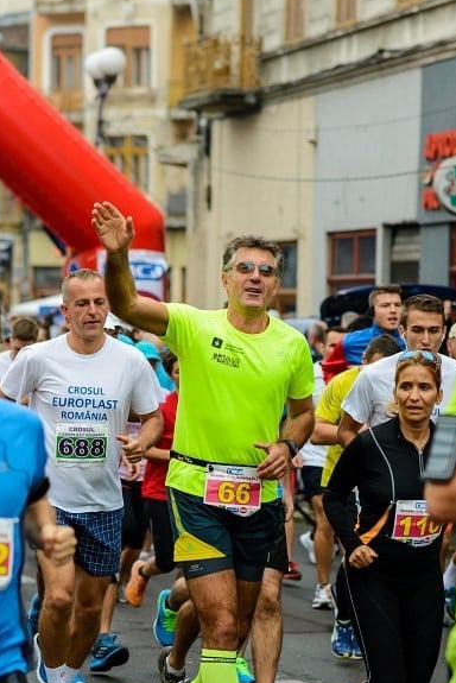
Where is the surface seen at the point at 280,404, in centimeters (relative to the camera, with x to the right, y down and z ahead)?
(21, 25, 741)

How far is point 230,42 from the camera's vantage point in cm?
3296

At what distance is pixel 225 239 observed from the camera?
115 ft

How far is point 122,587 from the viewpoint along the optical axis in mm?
13366

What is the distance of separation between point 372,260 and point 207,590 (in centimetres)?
2131

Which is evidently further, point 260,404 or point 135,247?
point 135,247

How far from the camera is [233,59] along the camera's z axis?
33107 millimetres

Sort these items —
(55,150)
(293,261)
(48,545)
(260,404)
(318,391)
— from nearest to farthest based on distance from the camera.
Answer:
(48,545), (260,404), (318,391), (55,150), (293,261)

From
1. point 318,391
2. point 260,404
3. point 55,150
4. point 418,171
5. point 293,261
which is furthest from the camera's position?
point 293,261

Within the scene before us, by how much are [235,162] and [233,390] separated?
2699 cm

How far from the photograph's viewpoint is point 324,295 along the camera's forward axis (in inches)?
1178

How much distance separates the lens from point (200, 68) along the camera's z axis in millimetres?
33710

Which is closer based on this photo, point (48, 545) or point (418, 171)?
point (48, 545)

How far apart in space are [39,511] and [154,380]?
11.6 feet

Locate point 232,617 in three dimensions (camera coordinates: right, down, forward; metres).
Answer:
(0.02, 1.04, 7.11)

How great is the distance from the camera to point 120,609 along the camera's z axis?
12612mm

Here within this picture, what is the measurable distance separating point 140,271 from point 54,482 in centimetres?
1189

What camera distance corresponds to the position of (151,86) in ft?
198

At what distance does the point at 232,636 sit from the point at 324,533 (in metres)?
5.69

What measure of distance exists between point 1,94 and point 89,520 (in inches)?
452

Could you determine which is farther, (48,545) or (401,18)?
(401,18)

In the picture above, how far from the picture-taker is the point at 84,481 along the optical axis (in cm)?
824

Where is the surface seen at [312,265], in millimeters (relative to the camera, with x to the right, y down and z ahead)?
(1355, -1212, 30364)
